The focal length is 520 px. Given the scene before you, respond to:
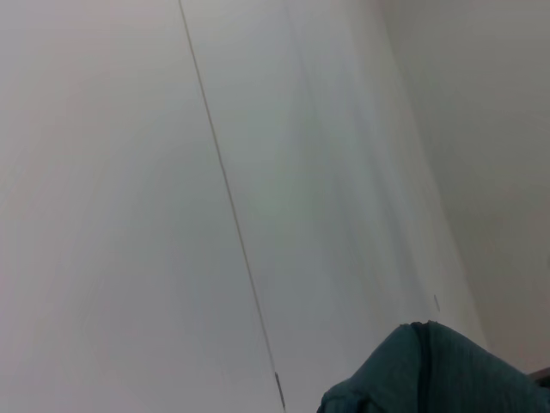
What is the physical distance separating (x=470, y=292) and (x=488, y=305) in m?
0.060

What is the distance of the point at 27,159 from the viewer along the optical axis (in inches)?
19.32

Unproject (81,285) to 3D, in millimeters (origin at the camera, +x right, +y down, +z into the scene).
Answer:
(-177, 72, 497)

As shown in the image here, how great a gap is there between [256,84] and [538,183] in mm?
996

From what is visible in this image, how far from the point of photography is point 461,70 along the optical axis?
5.335 feet

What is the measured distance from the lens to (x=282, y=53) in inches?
40.31

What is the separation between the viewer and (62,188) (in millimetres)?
513

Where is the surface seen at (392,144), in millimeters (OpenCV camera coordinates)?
(329, -172, 1404)

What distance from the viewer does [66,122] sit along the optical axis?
1.777 ft

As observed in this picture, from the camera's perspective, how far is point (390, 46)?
171.9 centimetres

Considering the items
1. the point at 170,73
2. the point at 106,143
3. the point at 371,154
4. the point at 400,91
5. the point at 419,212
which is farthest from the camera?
the point at 400,91

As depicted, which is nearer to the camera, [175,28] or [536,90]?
[175,28]

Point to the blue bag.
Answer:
(438, 374)

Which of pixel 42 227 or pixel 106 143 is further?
pixel 106 143

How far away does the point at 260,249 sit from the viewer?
75.5 centimetres

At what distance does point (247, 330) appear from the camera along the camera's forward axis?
67.9 centimetres

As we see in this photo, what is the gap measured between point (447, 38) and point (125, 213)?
4.614ft

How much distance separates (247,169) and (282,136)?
0.154 m
